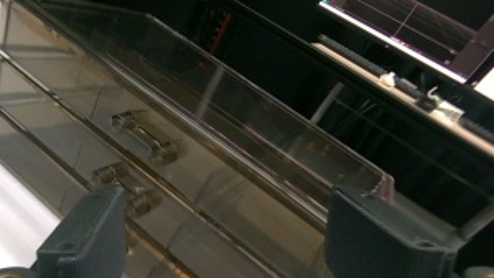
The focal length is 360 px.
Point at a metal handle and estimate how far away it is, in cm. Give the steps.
Pixel: (129, 122)
Edges: (123, 114), (175, 159)
Size in the image = sqrt((175 - 123)^2 + (159 - 114)^2) = 69 px
Actual size ≈ 3.3 cm
Depth = focal length * actual size / size in the image = 360 * 3.3 / 69 = 17.2 cm
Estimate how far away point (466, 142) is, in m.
0.939
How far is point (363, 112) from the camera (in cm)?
165.1
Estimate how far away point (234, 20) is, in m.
1.745
